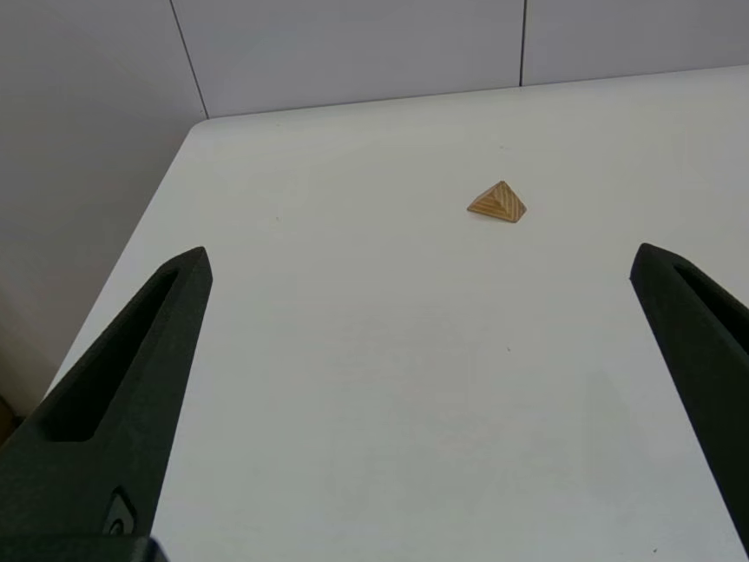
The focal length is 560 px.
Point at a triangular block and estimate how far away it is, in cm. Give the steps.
Pixel: (497, 202)
Opposite edges: (483, 193), (513, 222)
Apparent size = √((513 − 483)² + (222 − 193)²) = 42 px
Physical size ≈ 3.8 cm
Distance = focal length × physical size / apparent size = 560 × 3.8 / 42 = 50.7 cm
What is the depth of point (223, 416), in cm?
35.9
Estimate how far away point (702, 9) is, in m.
0.65
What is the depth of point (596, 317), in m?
0.40
